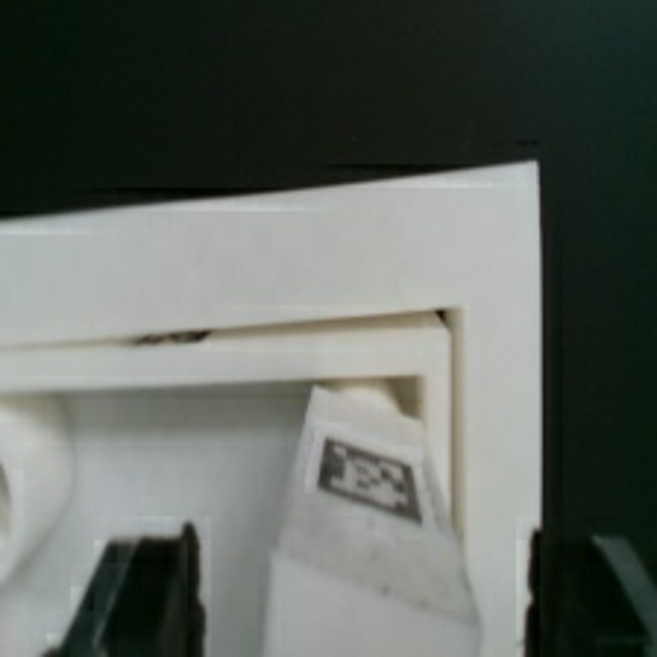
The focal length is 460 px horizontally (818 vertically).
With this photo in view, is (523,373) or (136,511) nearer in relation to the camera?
(523,373)

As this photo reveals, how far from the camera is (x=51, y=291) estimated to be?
0.407 feet

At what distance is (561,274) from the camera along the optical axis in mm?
146

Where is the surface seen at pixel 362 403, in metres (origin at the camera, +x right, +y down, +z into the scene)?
(0.008, 0.012, 0.125)

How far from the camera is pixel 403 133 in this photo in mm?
145

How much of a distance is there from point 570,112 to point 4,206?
0.598ft

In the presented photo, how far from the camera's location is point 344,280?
0.121 meters

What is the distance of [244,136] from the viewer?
0.148 m

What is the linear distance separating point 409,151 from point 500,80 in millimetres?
30

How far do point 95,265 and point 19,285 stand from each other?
0.069ft

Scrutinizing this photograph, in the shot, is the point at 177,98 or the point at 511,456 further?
the point at 177,98

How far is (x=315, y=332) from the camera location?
0.123m

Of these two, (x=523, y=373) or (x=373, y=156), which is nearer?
(x=523, y=373)

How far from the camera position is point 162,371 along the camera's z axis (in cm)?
12.5

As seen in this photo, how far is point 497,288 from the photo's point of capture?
119mm

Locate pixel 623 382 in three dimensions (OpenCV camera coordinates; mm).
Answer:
(92, 11, 148)

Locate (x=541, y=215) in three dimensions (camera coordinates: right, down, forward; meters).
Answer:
(0.065, -0.019, 0.145)

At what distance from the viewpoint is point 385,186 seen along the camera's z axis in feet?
0.388

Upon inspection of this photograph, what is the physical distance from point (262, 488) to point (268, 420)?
1.3cm

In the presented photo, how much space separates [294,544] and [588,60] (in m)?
0.124

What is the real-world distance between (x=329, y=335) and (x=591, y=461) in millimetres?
91
